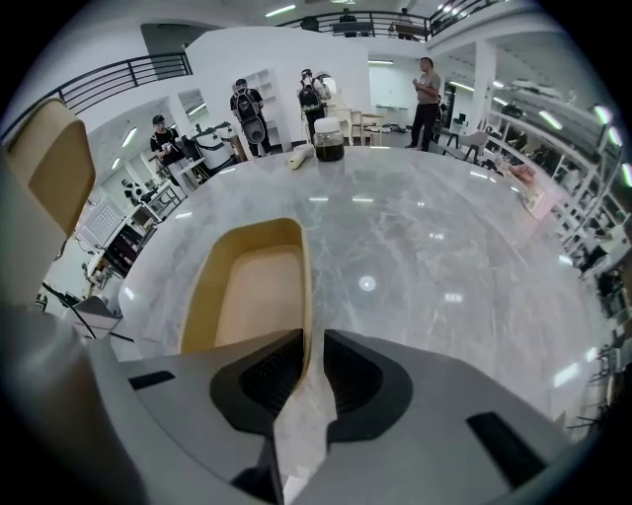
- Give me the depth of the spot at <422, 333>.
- 11.0 cm
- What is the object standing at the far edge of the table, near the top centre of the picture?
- It is a clear jar with dark contents and a white lid.
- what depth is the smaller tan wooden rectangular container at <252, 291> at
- 15.8 cm
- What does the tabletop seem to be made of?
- Polished grey marble or similar stone
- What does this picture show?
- A wide-angle view over a gripper's black-tipped jaws shows a shiny marble-patterned table with a few objects on it, in a bright white room with several people in the background.
